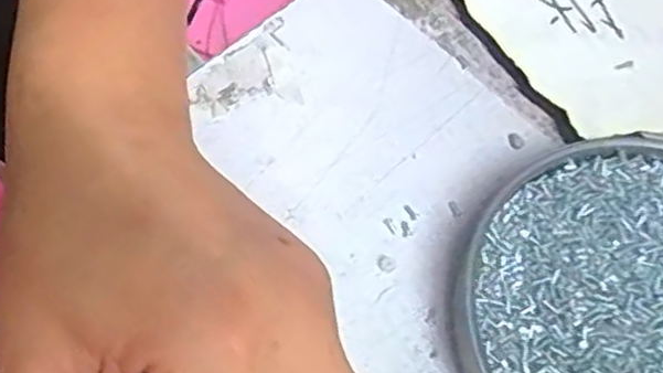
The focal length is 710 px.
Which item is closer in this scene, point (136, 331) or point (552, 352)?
point (136, 331)

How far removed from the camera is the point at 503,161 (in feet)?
1.044

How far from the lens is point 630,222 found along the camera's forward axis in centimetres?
30.5

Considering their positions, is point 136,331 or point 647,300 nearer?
point 136,331

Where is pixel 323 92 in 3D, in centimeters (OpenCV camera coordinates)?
(-0.6, -3.9, 31.1)

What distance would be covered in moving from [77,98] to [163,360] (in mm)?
75

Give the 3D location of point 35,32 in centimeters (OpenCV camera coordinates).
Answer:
(-8.0, -4.2, 18.3)

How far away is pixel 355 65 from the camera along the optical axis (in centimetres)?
32.0

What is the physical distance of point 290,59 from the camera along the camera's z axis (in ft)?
1.030

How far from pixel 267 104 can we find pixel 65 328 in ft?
0.555

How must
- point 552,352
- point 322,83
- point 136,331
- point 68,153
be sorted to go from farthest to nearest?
1. point 322,83
2. point 552,352
3. point 68,153
4. point 136,331

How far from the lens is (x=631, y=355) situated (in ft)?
0.940

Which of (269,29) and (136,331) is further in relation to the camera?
(269,29)

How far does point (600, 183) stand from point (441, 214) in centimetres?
5.8

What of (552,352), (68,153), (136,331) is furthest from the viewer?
(552,352)

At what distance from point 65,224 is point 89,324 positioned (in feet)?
0.080

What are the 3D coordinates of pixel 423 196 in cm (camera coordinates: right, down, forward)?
(3.3, 0.5, 30.2)

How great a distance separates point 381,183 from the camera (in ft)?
0.992

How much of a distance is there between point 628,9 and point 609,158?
0.265 ft

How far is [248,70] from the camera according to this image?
0.307m

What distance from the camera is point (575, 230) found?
0.301m

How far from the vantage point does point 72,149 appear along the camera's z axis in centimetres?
16.8

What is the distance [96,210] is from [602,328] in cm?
20.5
